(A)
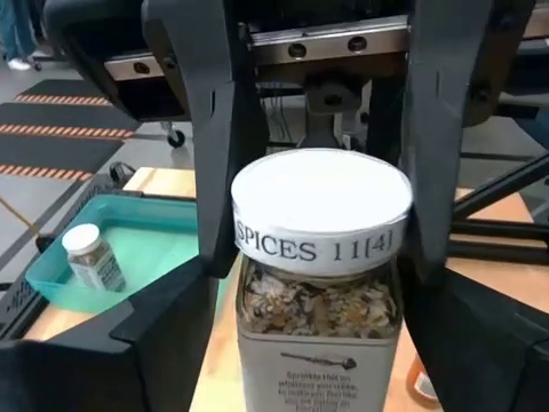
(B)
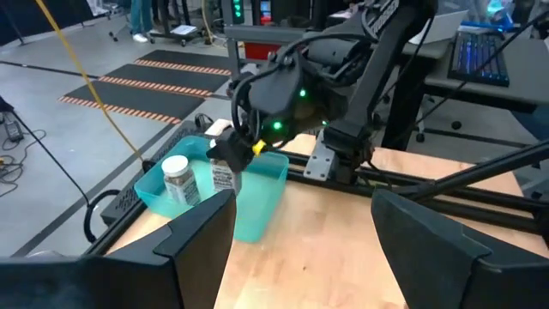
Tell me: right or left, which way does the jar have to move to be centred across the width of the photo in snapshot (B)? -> right
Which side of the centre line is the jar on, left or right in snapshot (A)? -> left
